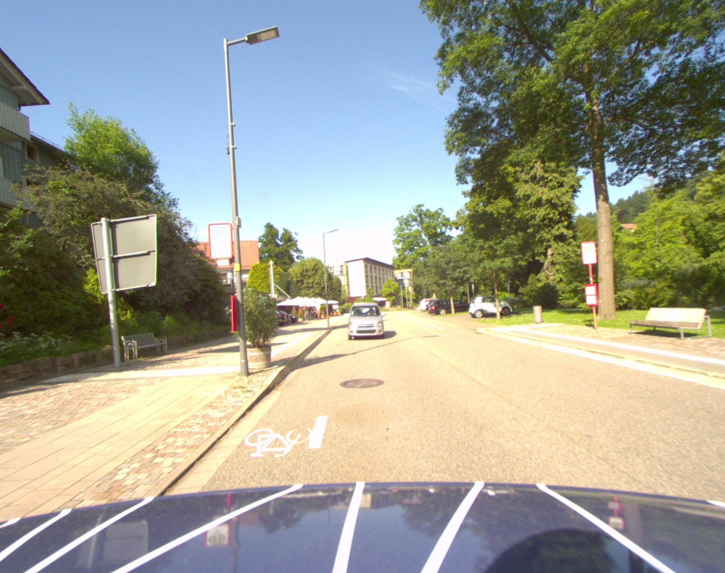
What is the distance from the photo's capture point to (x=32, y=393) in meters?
7.57

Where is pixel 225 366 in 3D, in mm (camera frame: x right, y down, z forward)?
(-3771, 2221, 9546)

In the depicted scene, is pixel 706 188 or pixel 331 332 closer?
pixel 331 332

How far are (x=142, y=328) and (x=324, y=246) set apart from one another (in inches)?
587

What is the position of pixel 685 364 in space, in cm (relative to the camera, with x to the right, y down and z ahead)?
(655, 158, 706)

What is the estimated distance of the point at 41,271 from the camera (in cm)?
1051

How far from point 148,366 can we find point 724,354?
14.6 m

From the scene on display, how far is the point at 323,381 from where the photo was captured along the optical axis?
7806 mm

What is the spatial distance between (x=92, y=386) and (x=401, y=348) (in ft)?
29.8

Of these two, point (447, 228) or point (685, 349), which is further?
point (447, 228)

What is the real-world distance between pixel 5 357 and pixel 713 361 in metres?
15.3

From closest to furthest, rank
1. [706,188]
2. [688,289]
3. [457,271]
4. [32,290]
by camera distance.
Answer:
[32,290], [688,289], [457,271], [706,188]

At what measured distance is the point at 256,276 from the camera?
59.0 meters

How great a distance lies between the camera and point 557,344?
1065 centimetres

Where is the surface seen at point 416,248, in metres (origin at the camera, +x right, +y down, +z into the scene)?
(8.82, -6.04, 57.85)

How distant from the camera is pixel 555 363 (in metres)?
8.76

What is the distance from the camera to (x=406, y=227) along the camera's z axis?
63.0m

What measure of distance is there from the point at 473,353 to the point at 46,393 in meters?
10.8

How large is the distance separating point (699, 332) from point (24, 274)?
62.0 ft

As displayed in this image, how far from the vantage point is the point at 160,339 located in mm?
13576

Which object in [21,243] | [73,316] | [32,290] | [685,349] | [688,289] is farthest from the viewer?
[688,289]

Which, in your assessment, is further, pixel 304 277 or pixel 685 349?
pixel 304 277

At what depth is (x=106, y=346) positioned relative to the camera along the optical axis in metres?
11.2
